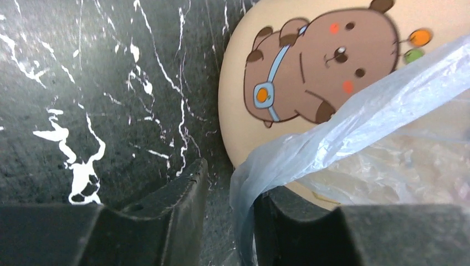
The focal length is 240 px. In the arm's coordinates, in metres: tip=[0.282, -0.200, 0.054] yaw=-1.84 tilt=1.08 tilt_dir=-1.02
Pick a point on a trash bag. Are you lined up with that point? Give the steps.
Trash bag: at (402, 152)
Spot straight below the gripper: (179, 152)
Offset right in the picture ≈ 0.026 m
Offset up in the picture ≈ 0.015 m
Picture right, in the arm's axes = (cos(yaw), sin(yaw)) = (cos(-1.84), sin(-1.84)) = (-0.266, -0.964)
Picture up, in the arm's axes = (-sin(yaw), cos(yaw)) = (0.964, -0.266)
Move = offset right × picture right + offset up × picture up = 0.026 × (-0.266, -0.964) + 0.015 × (0.964, -0.266) = (0.008, -0.029) m
Target = tip + move = (0.282, -0.200) + (0.008, -0.029) = (0.290, -0.229) m
Distance to move = √(0.008² + (-0.029)²) = 0.030 m
Lined up (within 0.02 m)? 0.030 ≥ 0.02, so no
